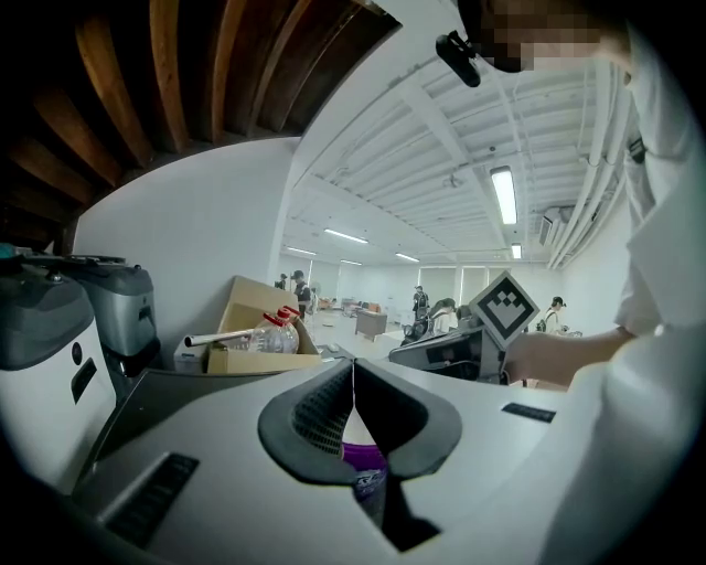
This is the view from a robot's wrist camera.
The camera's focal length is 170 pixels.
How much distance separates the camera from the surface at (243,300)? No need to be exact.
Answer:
~108 cm.
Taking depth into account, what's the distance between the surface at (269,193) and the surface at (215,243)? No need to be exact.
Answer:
~61 cm.
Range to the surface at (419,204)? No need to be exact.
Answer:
~255 cm.
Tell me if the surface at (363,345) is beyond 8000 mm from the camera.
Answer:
No.
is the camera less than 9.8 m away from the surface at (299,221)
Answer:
Yes.
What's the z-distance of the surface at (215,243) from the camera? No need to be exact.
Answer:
~104 cm.
